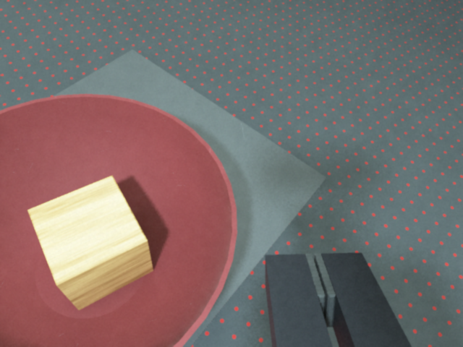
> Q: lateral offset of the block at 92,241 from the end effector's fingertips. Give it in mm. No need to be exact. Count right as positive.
-111
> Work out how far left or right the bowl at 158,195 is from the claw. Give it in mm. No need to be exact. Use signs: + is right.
-85
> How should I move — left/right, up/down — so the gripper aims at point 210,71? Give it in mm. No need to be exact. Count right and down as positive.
(-51, -11)
